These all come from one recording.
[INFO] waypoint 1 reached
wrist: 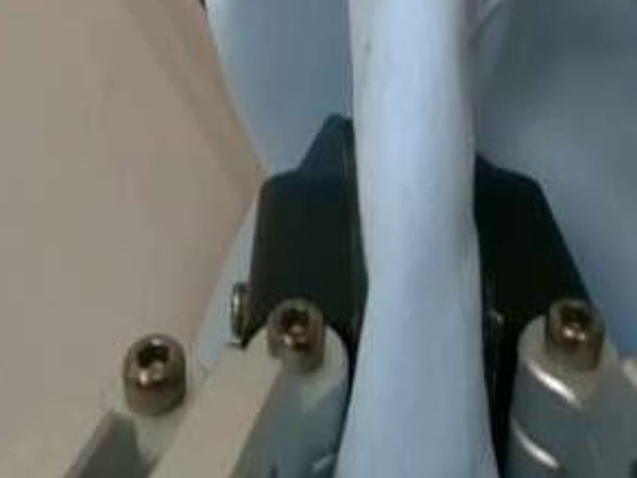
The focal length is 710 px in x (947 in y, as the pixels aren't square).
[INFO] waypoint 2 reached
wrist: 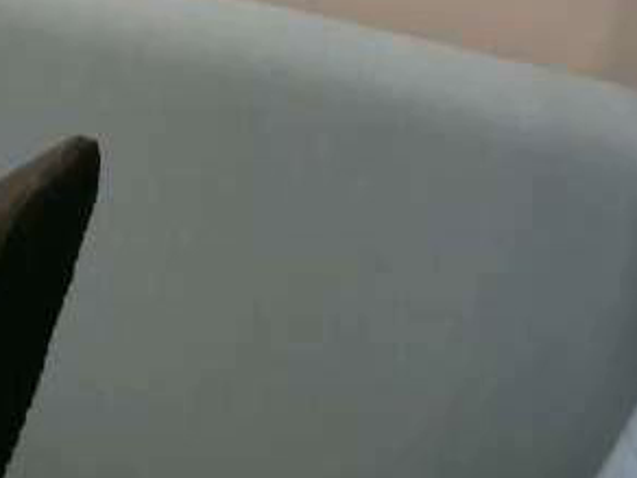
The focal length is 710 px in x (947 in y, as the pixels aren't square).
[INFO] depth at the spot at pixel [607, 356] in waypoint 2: 33.5 centimeters
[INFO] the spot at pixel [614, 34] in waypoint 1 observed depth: 14.0 centimeters
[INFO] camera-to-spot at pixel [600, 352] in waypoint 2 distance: 33.4 centimeters
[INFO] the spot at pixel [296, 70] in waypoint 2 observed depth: 29.4 centimeters
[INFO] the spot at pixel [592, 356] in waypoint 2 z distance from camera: 33.5 centimeters
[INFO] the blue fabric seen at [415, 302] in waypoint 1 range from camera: 9.5 centimeters
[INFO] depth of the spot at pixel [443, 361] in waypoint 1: 9.4 centimeters
